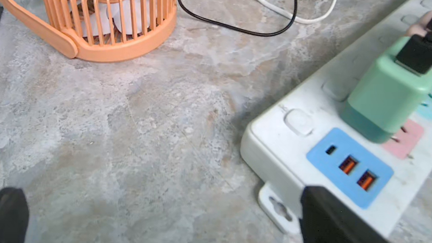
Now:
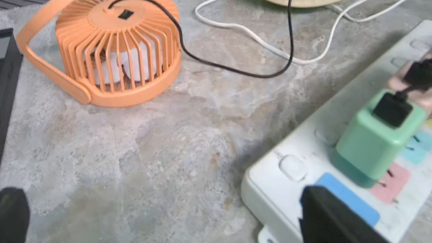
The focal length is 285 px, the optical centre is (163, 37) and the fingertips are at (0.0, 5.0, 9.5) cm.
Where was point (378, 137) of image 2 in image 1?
[400, 84]
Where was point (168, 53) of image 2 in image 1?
[163, 5]
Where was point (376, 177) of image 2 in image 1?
[391, 131]
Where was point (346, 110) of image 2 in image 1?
[356, 66]
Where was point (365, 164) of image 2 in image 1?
[381, 116]
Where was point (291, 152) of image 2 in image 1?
[297, 106]
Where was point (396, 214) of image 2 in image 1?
[411, 170]
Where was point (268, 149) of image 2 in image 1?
[270, 105]
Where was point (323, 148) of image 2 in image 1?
[331, 103]
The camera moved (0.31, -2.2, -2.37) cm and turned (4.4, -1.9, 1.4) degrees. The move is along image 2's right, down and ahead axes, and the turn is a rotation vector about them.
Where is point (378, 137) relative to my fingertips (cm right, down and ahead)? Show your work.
Match in image 1: (400, 84)
Lens distortion: small
With the camera's turn undone = (400, 84) rotated by (-4.4, 1.9, -1.4) degrees = (422, 102)
Shift in x = 422 - 378 = 44 px
Pixels from centre = 422 - 163 = 259 px
Depth = (focal length * move right - pixels from centre * move ahead) / shift = (285 * 0.31 - 259 * (-2.37)) / 44 = (88.35 - (-613.83)) / 44 = 702.18 / 44 = 16.0 cm
Right of the camera ~ 12.1 cm
Down from the camera ~ 5.3 cm
From the fingertips = (right, down, depth) - fingertips = (12.1, 5.3, 16.0) - (0.0, 5.0, 9.5) = (12.1, 0.3, 6.5) cm
Would closing now pinch that exact spot? no
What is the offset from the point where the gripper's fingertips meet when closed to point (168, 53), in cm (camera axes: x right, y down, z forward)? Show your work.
Match in image 1: (163, 5)
Lens distortion: small, but non-square pixels can throw off triangulation
Estimated depth ~ 27.9 cm
Right of the camera = (x - centre x) * depth / focal length = (168 - 163) * 27.9 / 285 = 0.5 cm
Down from the camera = (y - centre y) * depth / focal length = (53 - 37) * 27.9 / 285 = 1.6 cm
From the fingertips = (right, down, depth) - fingertips = (0.5, 1.6, 27.9) - (0.0, 5.0, 9.5) = (0.5, -3.4, 18.4) cm
Would closing now pinch that exact spot? no
